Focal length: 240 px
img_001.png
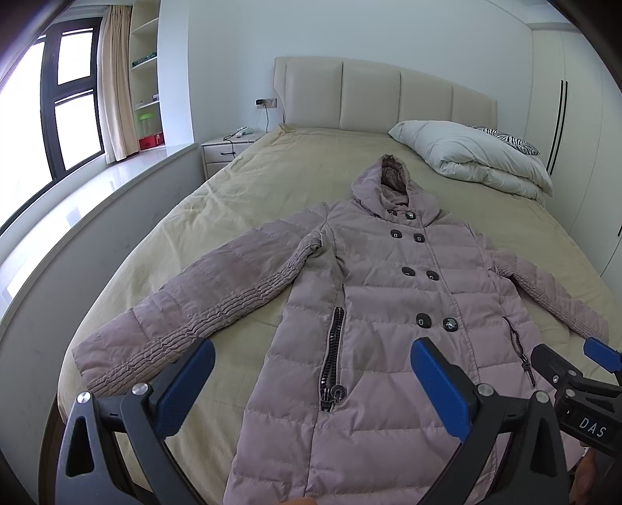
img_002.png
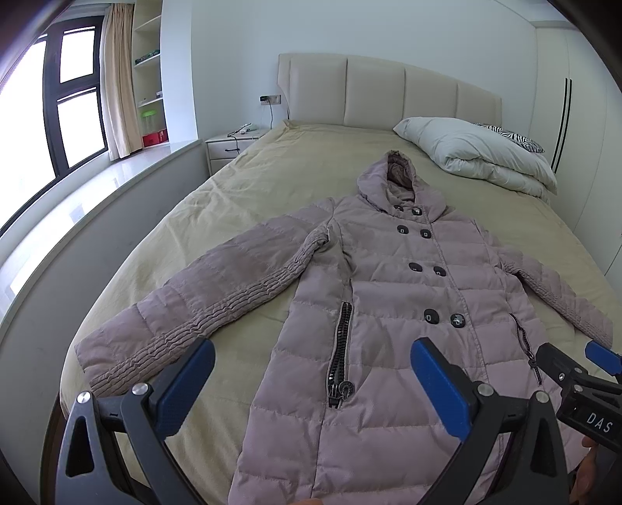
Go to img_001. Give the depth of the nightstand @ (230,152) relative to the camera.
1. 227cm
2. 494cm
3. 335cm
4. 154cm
4. 154cm
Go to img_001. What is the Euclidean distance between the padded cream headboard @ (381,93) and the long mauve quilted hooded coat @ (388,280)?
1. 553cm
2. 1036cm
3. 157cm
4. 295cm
3. 157cm
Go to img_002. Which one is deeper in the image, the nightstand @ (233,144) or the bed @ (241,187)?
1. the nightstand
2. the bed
1. the nightstand
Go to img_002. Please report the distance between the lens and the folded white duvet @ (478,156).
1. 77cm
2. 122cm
1. 77cm
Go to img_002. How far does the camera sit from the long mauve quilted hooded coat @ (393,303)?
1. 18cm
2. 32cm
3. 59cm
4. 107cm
2. 32cm
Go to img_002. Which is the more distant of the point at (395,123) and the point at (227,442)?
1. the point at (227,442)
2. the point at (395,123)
2. the point at (395,123)
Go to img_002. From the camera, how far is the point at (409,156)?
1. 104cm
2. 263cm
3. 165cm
1. 104cm
